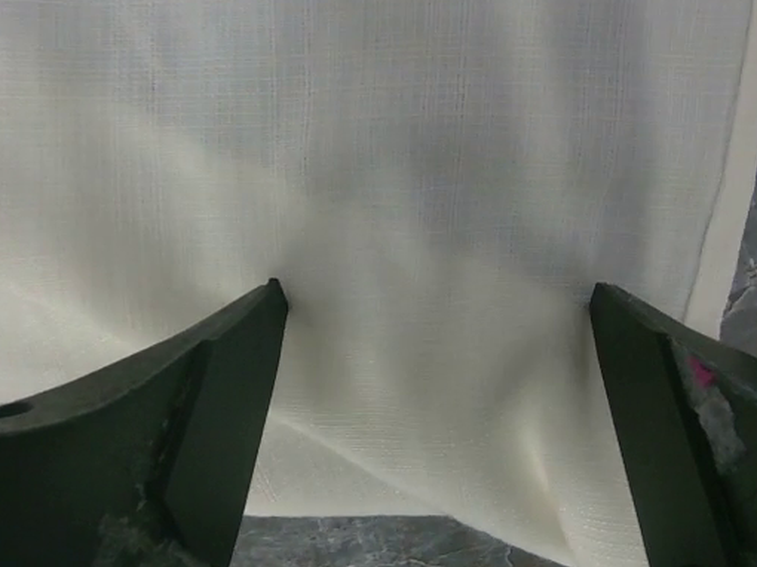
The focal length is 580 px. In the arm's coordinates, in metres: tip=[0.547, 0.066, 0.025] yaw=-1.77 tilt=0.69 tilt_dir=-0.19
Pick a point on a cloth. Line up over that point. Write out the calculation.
Cloth: at (441, 97)
Going straight down, the gripper lands at: (436, 292)
Offset right in the picture ≈ 0.001 m
Offset up in the picture ≈ 0.050 m
Picture right, in the arm's axes = (cos(yaw), sin(yaw)) = (cos(-1.77), sin(-1.77)) = (-0.198, -0.980)
Picture up, in the arm's axes = (-sin(yaw), cos(yaw)) = (0.980, -0.198)
Move = offset right × picture right + offset up × picture up = 0.001 × (-0.198, -0.980) + 0.050 × (0.980, -0.198) = (0.049, -0.011) m
Goal = tip + move = (0.547, 0.066) + (0.049, -0.011) = (0.596, 0.055) m
Distance to move = √(0.049² + (-0.011)²) = 0.050 m
Lined up to begin with (within 0.02 m)? 0.050 ≥ 0.02, so no
